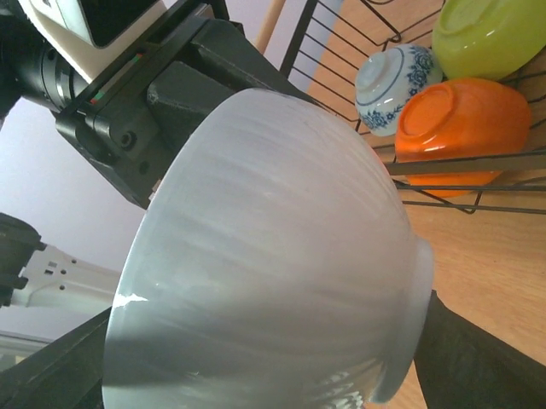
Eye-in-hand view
lateral correction for the blue-patterned bowl @ <397, 85> = right by 0.14 m
finger-to-orange bowl @ <465, 129> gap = 0.24 m
required lateral move for the yellow-green bowl @ <490, 34> = right
jaw tips to the yellow-green bowl @ <490, 34> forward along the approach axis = 0.25 m
distance camera to the blue-patterned bowl @ <397, 85> = 0.37 m
